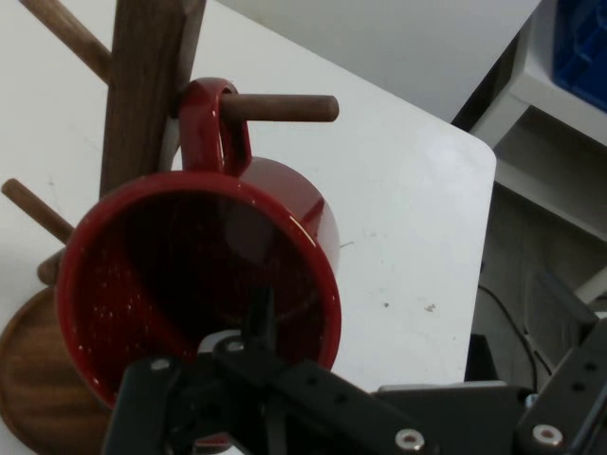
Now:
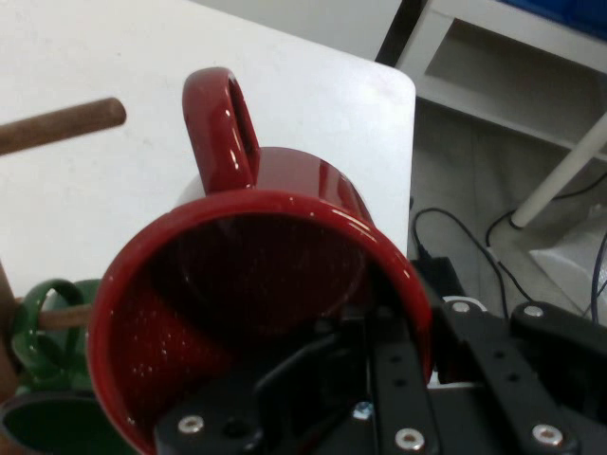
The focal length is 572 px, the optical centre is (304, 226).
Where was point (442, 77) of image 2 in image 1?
[506, 159]
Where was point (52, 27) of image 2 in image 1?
hidden
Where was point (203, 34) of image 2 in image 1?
[306, 76]
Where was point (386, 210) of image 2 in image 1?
[458, 270]
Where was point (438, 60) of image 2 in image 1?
[503, 142]
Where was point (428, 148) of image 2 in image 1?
hidden
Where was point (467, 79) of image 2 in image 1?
[529, 165]
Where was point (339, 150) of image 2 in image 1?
[418, 204]
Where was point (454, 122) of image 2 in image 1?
[507, 205]
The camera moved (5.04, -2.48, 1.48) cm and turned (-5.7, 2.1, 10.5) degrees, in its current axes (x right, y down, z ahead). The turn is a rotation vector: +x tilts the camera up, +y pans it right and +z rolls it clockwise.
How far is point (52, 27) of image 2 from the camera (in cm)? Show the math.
Match in image 1: hidden, so can't triangulate
Depth by eye ~ 56.9 cm
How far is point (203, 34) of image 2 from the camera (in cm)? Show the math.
Match in image 1: (306, 76)
Lens distortion: small
With the camera's turn undone = (306, 76) rotated by (5.7, -2.1, -10.5) degrees = (251, 18)
Parallax in x = 251 - 203 = 48 px
Pixels from centre = 251 - 304 = -53 px
Depth = (focal length * move right - pixels from centre * move ahead) / parallax = (572 * 5.04 - (-53) * 1.48) / 48 = (2882.88 - (-78.44)) / 48 = 2961.32 / 48 = 61.7 cm
